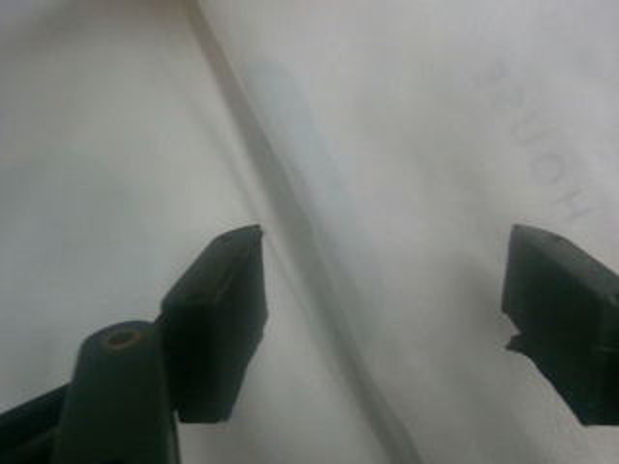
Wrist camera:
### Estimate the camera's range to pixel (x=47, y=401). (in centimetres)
6.6 cm.

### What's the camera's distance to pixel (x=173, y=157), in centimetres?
18.2 cm.

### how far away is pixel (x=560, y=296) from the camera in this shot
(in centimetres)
7.6 cm.

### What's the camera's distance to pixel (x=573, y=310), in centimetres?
7.2 cm.

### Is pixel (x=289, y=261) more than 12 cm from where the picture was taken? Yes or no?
Yes.

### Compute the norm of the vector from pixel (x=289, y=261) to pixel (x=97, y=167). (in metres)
0.096 m.

